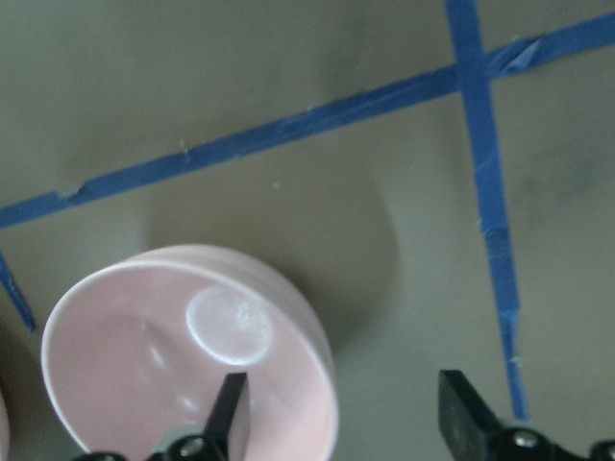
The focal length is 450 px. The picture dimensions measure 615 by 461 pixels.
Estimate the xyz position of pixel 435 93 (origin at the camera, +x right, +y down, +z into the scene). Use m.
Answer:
(0.047, -0.051, 0.165)

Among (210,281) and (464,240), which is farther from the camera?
(210,281)

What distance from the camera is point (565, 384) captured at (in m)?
0.203

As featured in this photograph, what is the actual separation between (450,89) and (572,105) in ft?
0.141

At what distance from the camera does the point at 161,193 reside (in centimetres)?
20.0

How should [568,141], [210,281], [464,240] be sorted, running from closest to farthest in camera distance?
1. [568,141]
2. [464,240]
3. [210,281]

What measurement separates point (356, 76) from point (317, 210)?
0.056 meters

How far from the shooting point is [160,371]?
0.735 feet

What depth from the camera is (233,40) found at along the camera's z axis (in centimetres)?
17.0

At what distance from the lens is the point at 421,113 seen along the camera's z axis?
0.169 meters

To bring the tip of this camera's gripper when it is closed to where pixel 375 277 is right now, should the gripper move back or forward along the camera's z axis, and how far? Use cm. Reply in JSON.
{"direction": "forward", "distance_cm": 3.8}

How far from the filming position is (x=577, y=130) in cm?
16.2

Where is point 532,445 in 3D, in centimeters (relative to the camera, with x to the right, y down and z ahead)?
(5.3, 5.0, 10.5)

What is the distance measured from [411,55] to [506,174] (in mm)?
58

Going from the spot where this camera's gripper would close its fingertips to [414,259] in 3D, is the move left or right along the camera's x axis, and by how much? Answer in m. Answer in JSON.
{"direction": "right", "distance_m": 0.033}

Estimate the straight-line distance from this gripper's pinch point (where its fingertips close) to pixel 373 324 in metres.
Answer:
0.052

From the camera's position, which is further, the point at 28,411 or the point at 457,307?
the point at 28,411

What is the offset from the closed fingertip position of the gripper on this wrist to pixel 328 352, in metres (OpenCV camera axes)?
(-0.004, -0.005, 0.034)

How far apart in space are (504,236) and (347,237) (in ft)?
0.211

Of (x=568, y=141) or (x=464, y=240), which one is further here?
(x=464, y=240)

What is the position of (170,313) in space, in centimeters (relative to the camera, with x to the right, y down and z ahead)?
(-6.7, 4.0, 21.6)

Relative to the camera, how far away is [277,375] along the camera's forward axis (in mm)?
218

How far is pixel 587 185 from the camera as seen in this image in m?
0.169

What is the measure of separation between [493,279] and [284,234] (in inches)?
3.59

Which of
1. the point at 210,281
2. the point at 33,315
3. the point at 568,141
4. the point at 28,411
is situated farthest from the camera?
the point at 28,411

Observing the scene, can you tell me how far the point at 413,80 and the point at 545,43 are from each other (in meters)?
0.045

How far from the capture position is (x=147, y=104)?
0.185 meters
